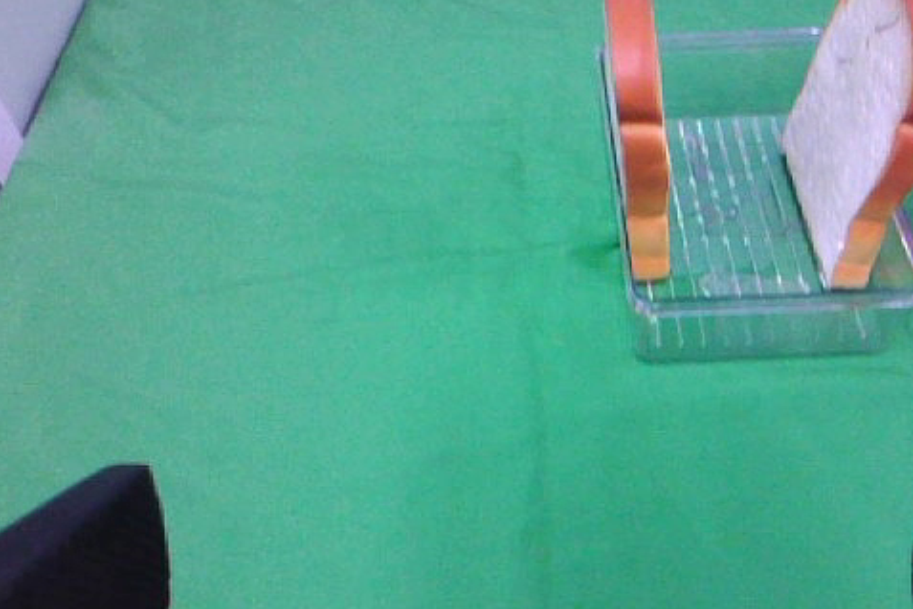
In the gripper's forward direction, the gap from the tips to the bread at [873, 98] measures 324 millimeters.
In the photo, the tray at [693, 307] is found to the right of the gripper.
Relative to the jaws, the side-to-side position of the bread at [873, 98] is 155 millimeters to the right.
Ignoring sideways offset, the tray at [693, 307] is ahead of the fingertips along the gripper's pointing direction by 286 millimeters.
